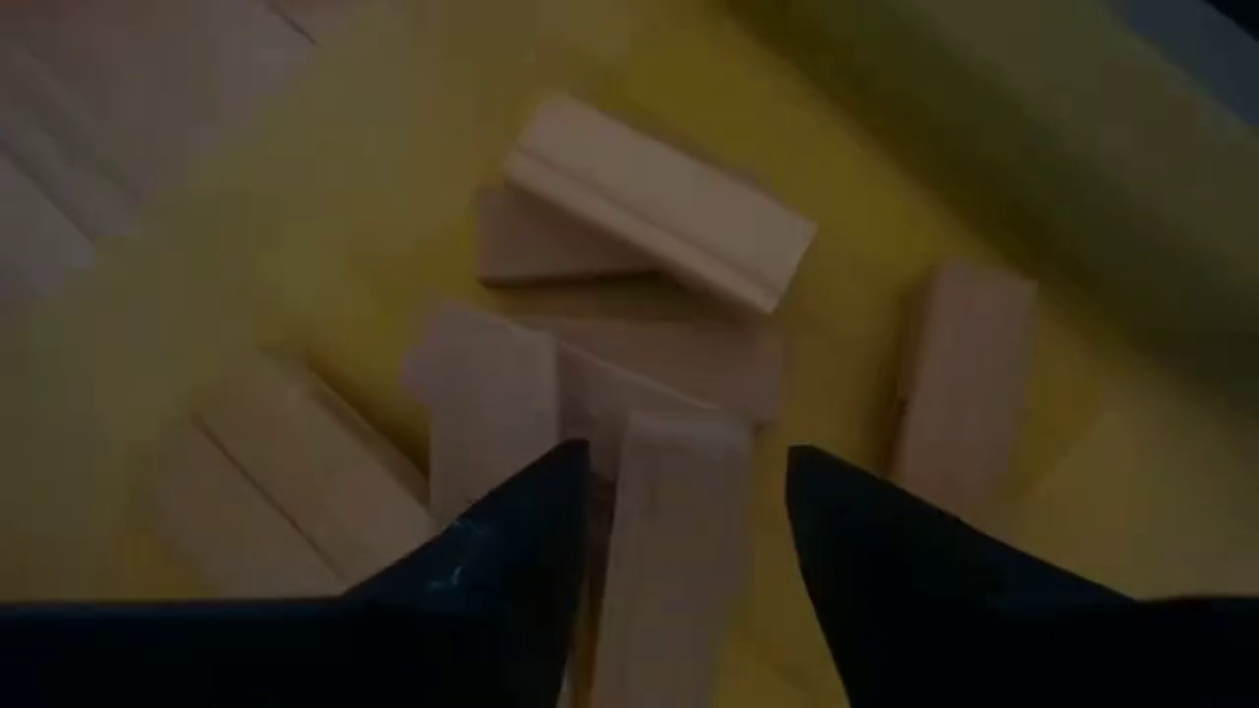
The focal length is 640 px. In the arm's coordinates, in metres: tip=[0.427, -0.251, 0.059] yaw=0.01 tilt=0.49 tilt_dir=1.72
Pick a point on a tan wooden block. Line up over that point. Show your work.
Tan wooden block: pixel (673, 531)
Going straight down, the gripper lands at: (693, 458)
Error right in the picture ≈ -0.004 m
Error up in the picture ≈ -0.016 m
Picture right, in the arm's axes = (cos(yaw), sin(yaw)) = (cos(0.01), sin(0.01)) = (1.000, 0.010)
Picture up, in the arm's axes = (-sin(yaw), cos(yaw)) = (-0.010, 1.000)
Move = error right · picture right + error up · picture up = -0.004 · (1.000, 0.010) + (-0.016) · (-0.010, 1.000) = (-0.004, -0.016) m
Target = tip + move = (0.427, -0.251) + (-0.004, -0.016) = (0.423, -0.267) m
Length of the move = √((-0.004)² + (-0.016)²) = 0.016 m
Lined up before moving (within 0.02 m)? 0.016 < 0.02, so yes
